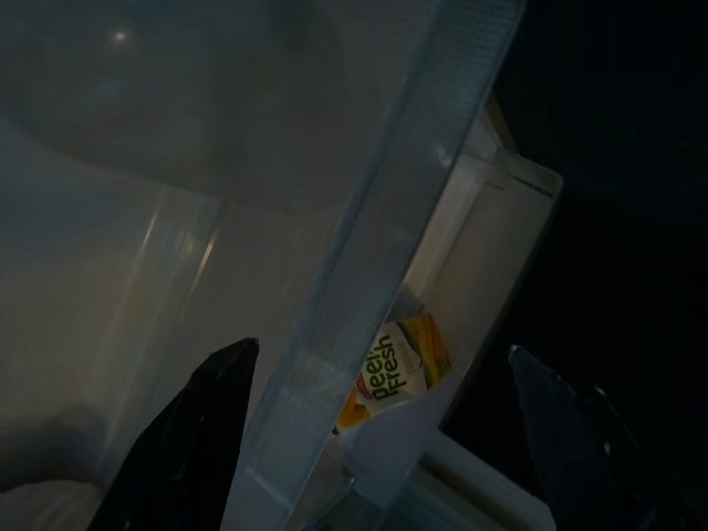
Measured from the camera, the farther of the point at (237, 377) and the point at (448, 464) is the point at (448, 464).
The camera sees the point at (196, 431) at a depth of 3.0in.
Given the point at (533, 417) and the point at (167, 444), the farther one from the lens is the point at (533, 417).
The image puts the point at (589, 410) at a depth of 3.2in.
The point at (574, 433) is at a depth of 3.2in.
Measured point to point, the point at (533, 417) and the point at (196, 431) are 2.8in apart.
